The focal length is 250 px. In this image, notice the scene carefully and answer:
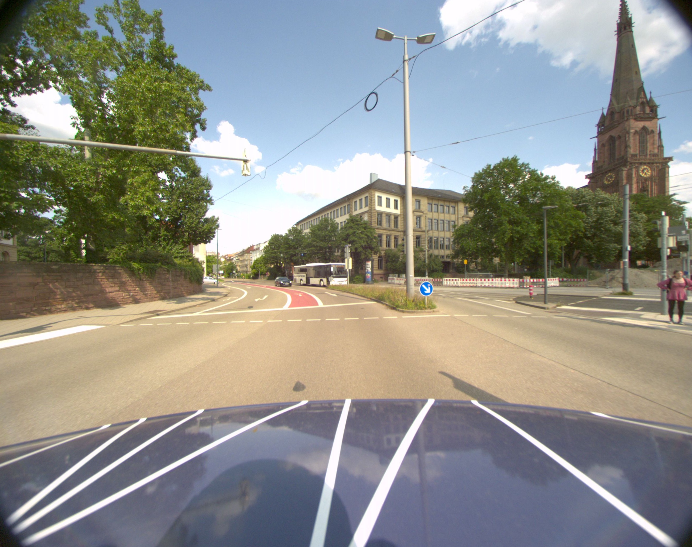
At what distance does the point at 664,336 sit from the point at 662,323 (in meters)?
2.09

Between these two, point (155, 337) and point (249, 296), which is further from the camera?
point (249, 296)

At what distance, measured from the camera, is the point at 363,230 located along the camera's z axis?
42998mm

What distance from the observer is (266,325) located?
8818 mm

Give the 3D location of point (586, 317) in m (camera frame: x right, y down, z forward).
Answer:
(9.46, 1.74, 9.53)

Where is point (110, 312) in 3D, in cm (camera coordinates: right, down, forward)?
(-1223, 202, 1291)

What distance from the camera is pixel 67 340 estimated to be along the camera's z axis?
775 centimetres

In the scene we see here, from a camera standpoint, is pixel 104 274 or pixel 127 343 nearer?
pixel 127 343

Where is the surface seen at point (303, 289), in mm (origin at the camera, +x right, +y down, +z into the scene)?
(-4982, 1966, 28919)

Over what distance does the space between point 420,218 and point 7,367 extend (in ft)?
189

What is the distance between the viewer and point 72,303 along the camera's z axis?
11971 millimetres

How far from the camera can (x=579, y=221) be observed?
37.4m

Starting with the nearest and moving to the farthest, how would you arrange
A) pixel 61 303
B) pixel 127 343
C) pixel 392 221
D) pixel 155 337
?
pixel 127 343, pixel 155 337, pixel 61 303, pixel 392 221

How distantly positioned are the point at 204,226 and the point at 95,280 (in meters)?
18.6

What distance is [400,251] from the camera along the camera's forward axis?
48103mm

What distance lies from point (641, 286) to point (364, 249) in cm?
3656

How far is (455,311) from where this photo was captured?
11.0 metres

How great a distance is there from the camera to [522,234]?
36.3 m

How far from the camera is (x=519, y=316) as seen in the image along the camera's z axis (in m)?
9.96

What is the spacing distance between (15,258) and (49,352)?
50009 millimetres

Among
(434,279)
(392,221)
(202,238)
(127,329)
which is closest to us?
(127,329)

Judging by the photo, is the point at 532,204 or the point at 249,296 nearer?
the point at 249,296

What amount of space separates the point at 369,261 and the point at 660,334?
1454 inches
